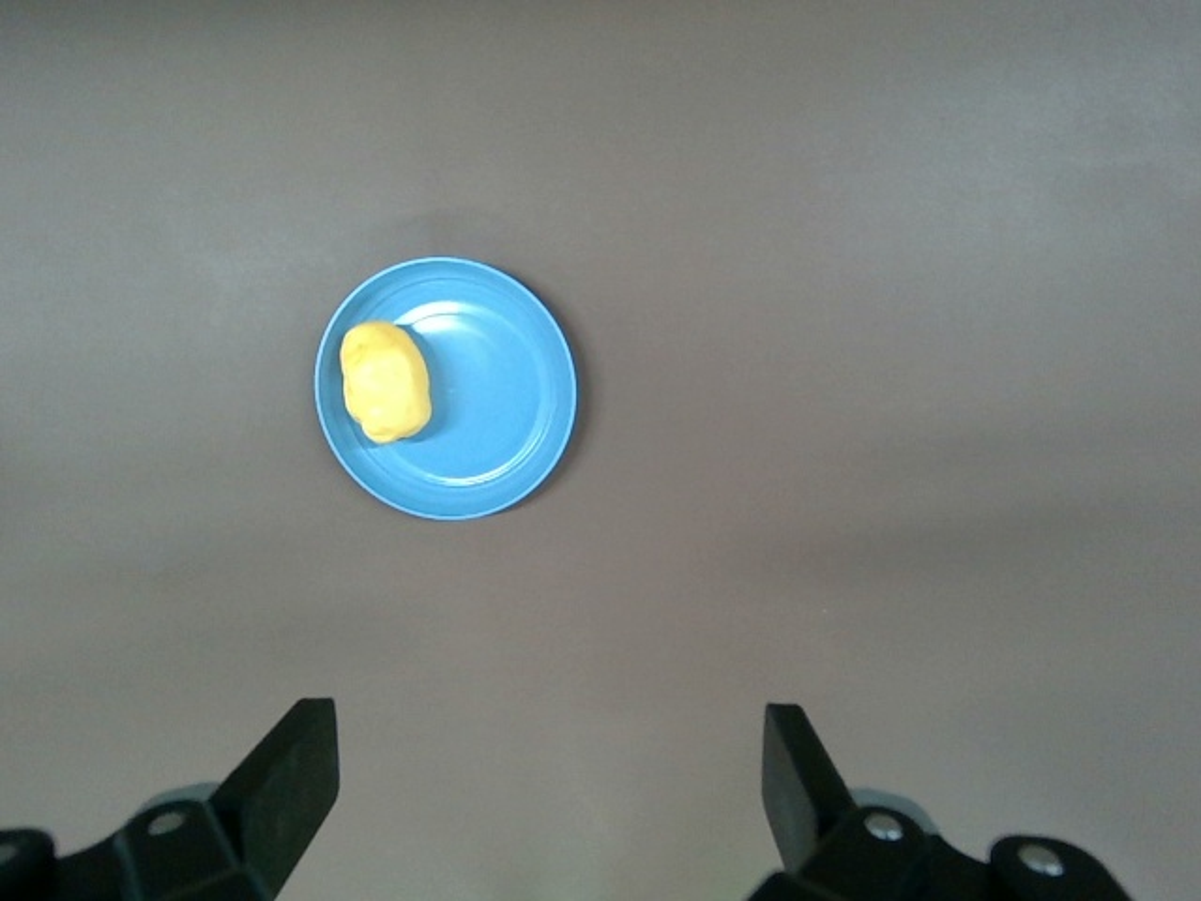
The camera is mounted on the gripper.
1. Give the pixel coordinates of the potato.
(389, 381)
